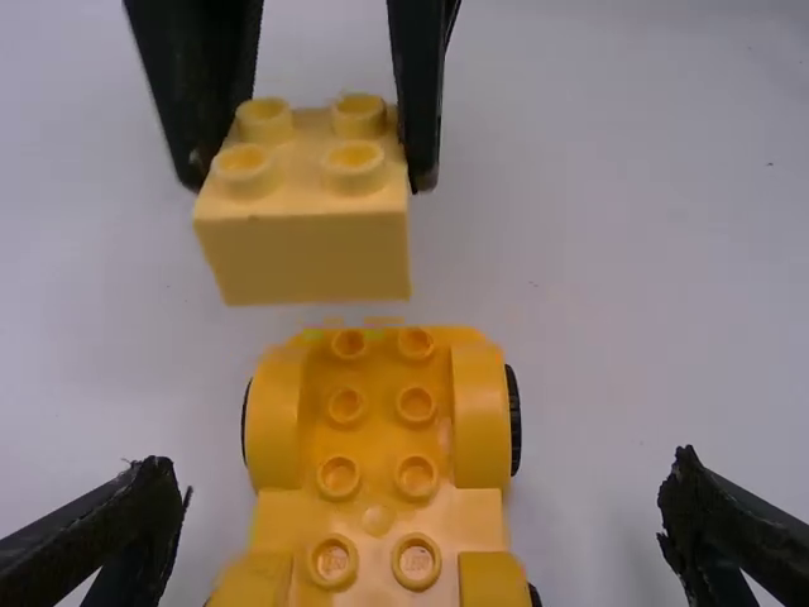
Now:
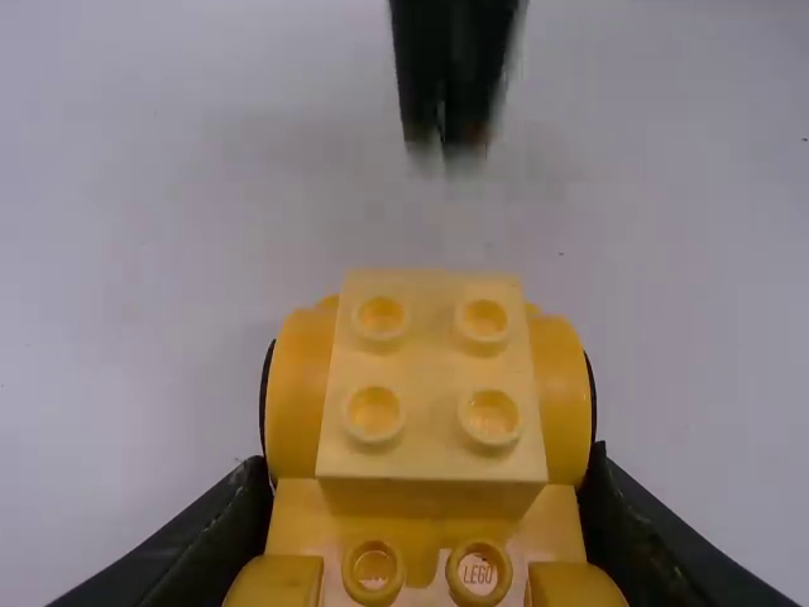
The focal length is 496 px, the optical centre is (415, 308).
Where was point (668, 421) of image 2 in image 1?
[634, 441]
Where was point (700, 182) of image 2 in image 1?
[678, 212]
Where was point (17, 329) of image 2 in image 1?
[71, 367]
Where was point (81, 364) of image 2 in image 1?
[125, 397]
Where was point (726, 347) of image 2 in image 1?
[692, 370]
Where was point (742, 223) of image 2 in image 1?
[716, 250]
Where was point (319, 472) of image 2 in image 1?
moved
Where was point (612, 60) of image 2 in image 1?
[600, 91]
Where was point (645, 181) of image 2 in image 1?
[626, 212]
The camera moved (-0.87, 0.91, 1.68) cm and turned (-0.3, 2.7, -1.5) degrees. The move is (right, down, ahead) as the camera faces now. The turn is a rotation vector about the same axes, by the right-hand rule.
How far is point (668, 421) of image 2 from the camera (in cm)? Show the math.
In image 1: (634, 441)
Lens distortion: small
With the camera's turn undone = (634, 441) rotated by (0.3, -2.7, 1.5) degrees = (603, 441)
Parallax in x = 603 - 668 = -65 px
Pixels from centre = 603 - 415 = 188 px
Depth = (focal length * move right - pixels from centre * move ahead) / parallax = (496 * (-0.87) - 188 * 1.68) / (-65) = (-431.52 - 315.84) / (-65) = -747.36 / (-65) = 11.5 cm
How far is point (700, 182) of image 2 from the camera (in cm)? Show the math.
In image 1: (678, 212)
Lens distortion: small
With the camera's turn undone = (678, 212) rotated by (0.3, -2.7, 1.5) degrees = (651, 218)
Parallax in x = 651 - 700 = -49 px
Pixels from centre = 651 - 415 = 236 px
Depth = (focal length * move right - pixels from centre * move ahead) / parallax = (496 * (-0.87) - 236 * 1.68) / (-49) = (-431.52 - 396.48) / (-49) = -828 / (-49) = 16.9 cm
